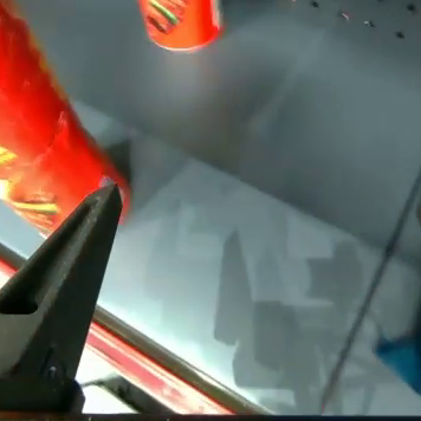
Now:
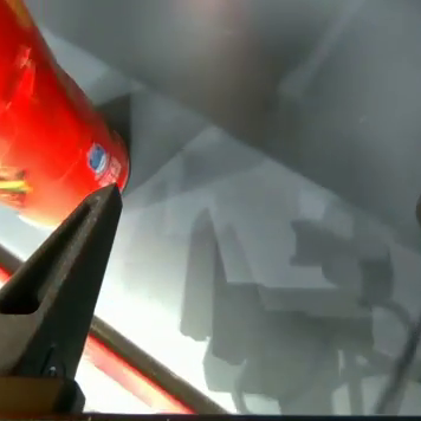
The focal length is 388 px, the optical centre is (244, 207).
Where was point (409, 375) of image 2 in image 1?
[359, 342]
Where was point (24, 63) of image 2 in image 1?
[62, 122]
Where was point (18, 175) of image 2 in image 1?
[52, 200]
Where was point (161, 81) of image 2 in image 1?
[153, 126]
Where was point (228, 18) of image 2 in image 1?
[205, 74]
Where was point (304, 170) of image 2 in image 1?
[270, 189]
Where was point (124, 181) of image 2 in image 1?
[128, 205]
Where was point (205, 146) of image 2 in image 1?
[190, 175]
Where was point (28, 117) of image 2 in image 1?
[66, 157]
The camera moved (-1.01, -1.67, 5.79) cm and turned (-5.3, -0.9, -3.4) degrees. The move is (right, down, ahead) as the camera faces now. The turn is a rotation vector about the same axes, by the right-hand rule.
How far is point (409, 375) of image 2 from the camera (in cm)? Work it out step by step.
Same point in image 1: (359, 342)
Lens distortion: small
Corrected for the turn = (359, 342) rotated by (5.3, 0.9, 3.4) degrees = (355, 310)
Disparity in y = 310 − 375 = -65 px
Pixels from centre = 310 − 207 = 103 px
Depth = (focal length × move down − pixels from centre × move ahead) / disparity = (388 × (-1.67) − 103 × 5.79) / (-65) = (-647.96 − 596.37) / (-65) = -1244.33 / (-65) = 19.1 cm
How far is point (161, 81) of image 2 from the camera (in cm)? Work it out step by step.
Same point in image 1: (153, 126)
Lens distortion: small
Corrected for the turn = (153, 126) rotated by (5.3, 0.9, 3.4) degrees = (163, 83)
Disparity in x = 163 − 161 = 2 px, too small to triangulate
Estimated depth ≈ 25.3 cm
